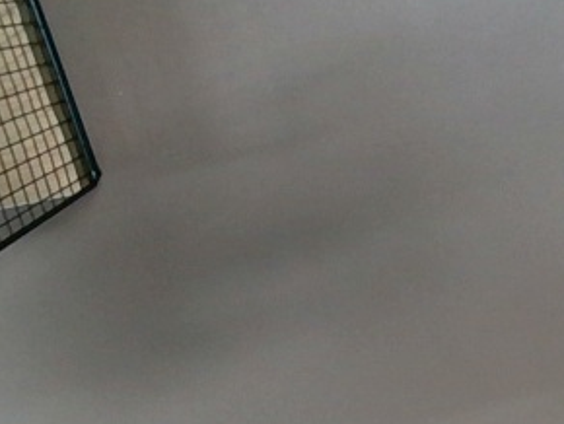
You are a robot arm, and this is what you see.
Q: depth of the spot at pixel [273, 189]
A: roughly 52.9 cm
Q: How far apart, point to point, are the spot at pixel [63, 6] and the spot at pixel [273, 189]?
A: roughly 17.8 cm
Q: Is the distance from the camera to the spot at pixel [115, 209] greater than the distance to the spot at pixel [2, 131]? Reply YES or NO.
A: YES
Q: Depth estimate for the spot at pixel [347, 269], please.
A: roughly 53.6 cm
